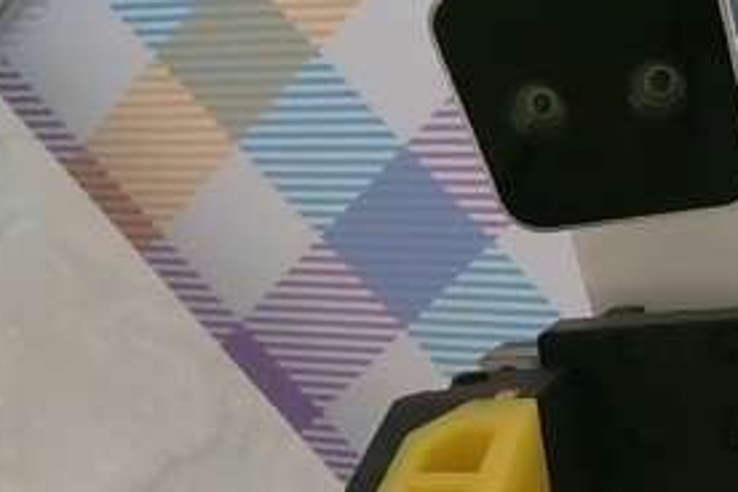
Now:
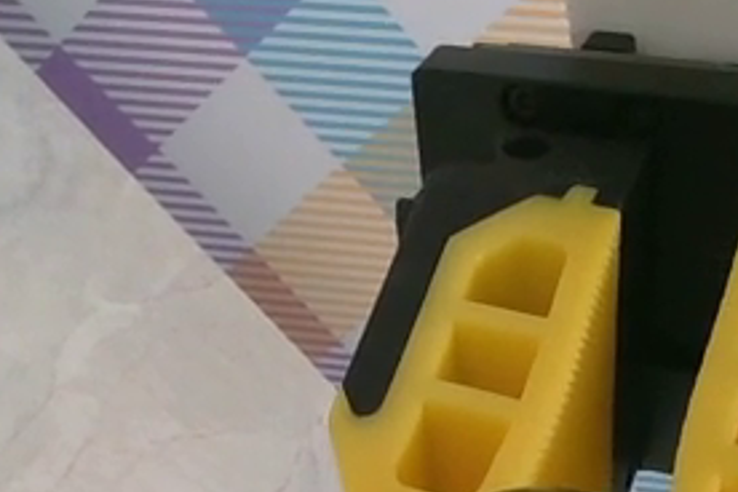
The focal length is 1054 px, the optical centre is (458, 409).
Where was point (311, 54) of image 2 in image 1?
[464, 326]
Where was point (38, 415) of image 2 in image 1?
out of view
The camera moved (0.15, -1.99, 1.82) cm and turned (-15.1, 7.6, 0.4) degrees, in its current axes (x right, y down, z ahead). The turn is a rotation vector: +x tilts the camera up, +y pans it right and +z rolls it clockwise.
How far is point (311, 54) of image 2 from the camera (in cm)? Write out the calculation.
In image 1: (464, 326)
Lens distortion: small
With the camera's turn undone = (464, 326) rotated by (15.1, -7.6, -0.4) degrees = (317, 32)
Shift in y = 32 − 54 = -22 px
Pixels from centre = 32 − 409 = -377 px
Depth = (focal length × move down − pixels from centre × move ahead) ÷ shift = (1054 × (-1.99) − (-377) × 1.82) ÷ (-22) = (-2097.46 − (-686.14)) ÷ (-22) = -1411.32 ÷ (-22) = 64.2 cm
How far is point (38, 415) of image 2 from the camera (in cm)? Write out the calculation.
In image 1: out of view, so can't triangulate
Depth by eye ≈ 45.4 cm
